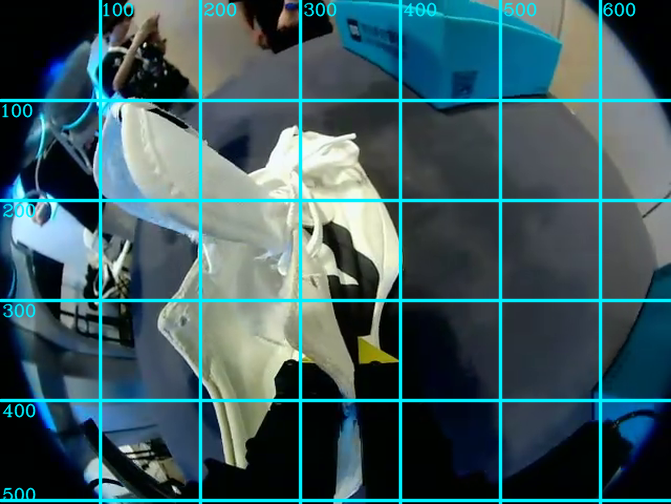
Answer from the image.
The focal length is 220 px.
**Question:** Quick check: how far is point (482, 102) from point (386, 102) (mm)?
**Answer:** 149 mm

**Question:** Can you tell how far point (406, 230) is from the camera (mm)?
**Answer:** 197 mm

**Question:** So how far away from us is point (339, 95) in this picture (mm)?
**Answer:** 280 mm

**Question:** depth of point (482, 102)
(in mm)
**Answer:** 222 mm

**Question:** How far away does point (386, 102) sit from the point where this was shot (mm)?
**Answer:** 253 mm

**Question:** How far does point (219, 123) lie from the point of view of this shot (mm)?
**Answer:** 352 mm

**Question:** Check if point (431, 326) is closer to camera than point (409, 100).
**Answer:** yep

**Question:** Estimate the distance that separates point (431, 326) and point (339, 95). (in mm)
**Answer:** 344 mm

